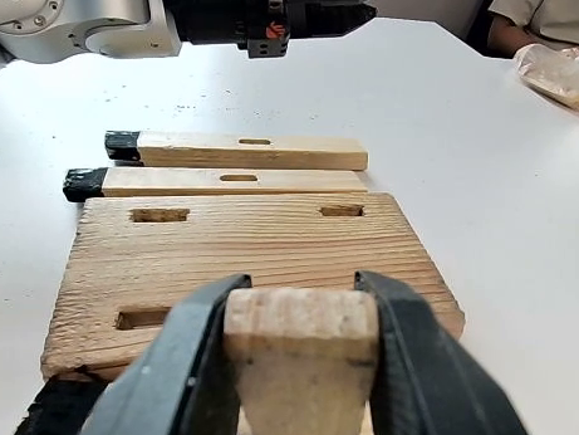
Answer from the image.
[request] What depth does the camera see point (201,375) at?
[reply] 62 mm
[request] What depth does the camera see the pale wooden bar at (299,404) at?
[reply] 82 mm
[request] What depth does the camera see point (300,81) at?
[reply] 550 mm
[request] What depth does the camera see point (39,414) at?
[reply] 170 mm
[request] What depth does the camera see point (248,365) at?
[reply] 76 mm
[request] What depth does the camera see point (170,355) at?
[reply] 65 mm
